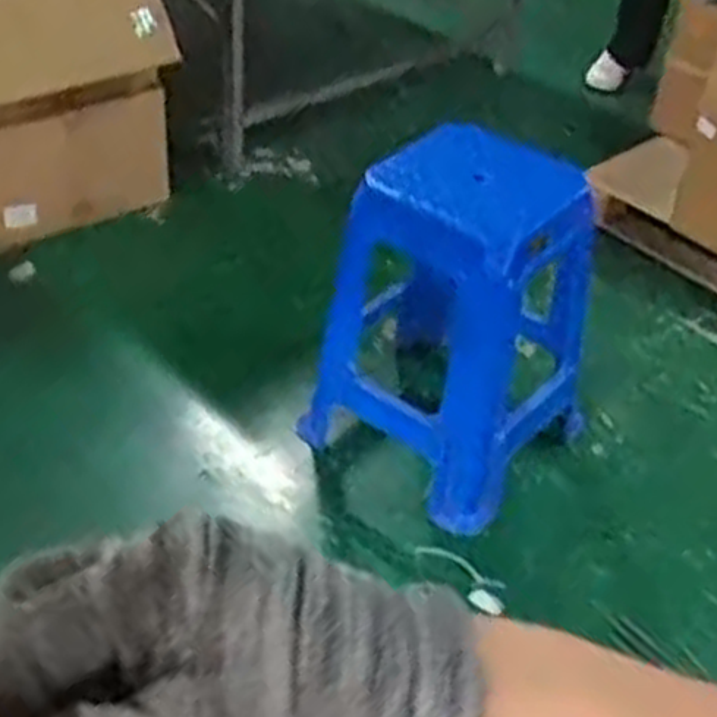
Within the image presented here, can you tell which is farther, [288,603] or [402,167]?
[402,167]

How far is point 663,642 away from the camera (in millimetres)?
1754

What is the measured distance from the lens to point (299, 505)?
1949 millimetres

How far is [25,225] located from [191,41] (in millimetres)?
556

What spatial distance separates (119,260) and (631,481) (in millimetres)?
1141

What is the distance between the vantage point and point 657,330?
2329 mm

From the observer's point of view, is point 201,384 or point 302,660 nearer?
point 302,660

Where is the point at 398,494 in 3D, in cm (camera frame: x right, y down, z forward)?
(6.6, 22.9, 192.5)

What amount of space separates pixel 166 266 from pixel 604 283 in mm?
919

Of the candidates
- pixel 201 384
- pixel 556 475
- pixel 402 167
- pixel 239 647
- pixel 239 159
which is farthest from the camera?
pixel 239 159

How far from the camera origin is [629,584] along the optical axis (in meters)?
1.784

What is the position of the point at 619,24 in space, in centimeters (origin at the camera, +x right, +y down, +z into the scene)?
(63.6, -81.5, 273.9)

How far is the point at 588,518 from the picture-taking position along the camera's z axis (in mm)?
1994

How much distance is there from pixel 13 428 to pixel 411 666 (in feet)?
5.853

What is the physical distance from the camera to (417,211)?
1.727 metres

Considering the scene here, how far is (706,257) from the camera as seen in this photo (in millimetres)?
2345

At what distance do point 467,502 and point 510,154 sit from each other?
56.3 centimetres

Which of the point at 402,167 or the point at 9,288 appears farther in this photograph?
the point at 9,288

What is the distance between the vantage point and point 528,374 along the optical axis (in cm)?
204.3

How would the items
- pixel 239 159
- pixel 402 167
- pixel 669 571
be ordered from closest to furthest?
pixel 402 167
pixel 669 571
pixel 239 159

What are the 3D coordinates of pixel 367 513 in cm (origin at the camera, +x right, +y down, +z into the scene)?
(1.5, 26.2, 193.3)

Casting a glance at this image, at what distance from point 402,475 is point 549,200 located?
1.699 ft

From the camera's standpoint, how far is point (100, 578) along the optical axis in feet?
0.870
